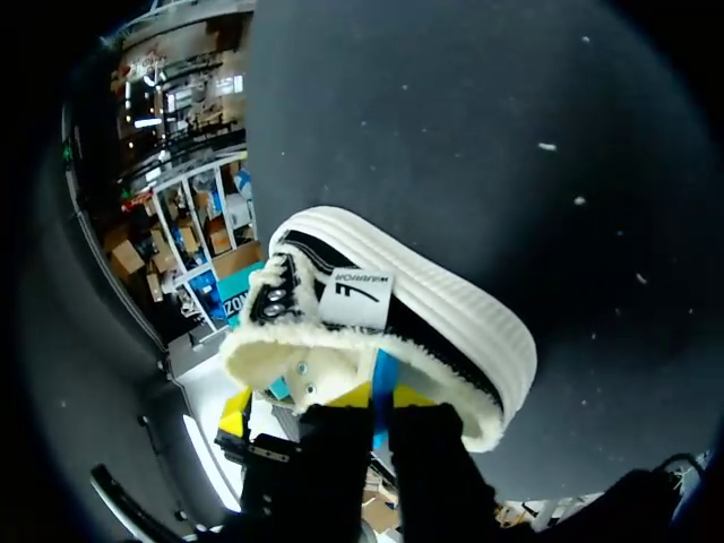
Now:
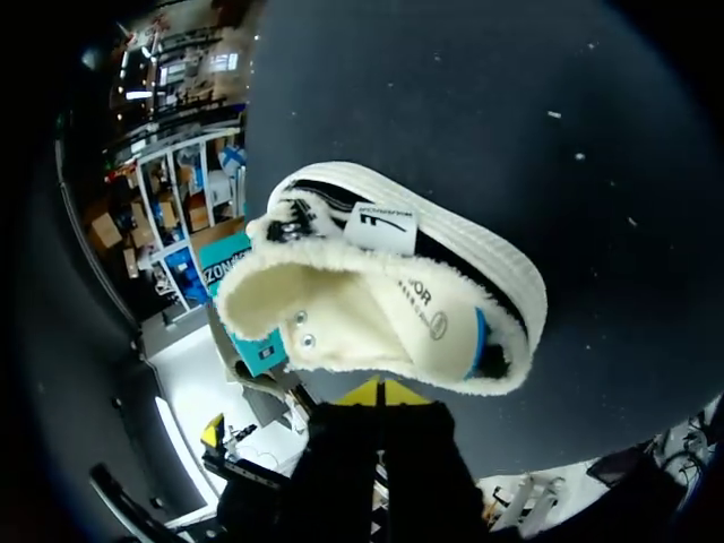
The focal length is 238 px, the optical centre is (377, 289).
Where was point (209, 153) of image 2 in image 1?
[225, 177]
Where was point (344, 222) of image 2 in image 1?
[324, 287]
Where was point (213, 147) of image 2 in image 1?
[227, 171]
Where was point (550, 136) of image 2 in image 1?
[544, 176]
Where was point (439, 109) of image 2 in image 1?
[416, 148]
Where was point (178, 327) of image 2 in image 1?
[205, 347]
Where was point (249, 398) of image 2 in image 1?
[278, 415]
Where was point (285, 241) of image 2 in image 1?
[264, 322]
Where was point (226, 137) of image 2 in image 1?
[240, 161]
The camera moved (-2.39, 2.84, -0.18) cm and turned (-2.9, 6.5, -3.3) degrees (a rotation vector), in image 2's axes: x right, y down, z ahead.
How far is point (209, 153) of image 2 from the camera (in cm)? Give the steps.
Match in image 1: (225, 177)
Lens distortion: too large to triangulate
Depth ≈ 172.5 cm
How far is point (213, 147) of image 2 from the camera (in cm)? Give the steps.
Match in image 1: (227, 171)
Lens distortion: too large to triangulate
Depth ≈ 170.9 cm
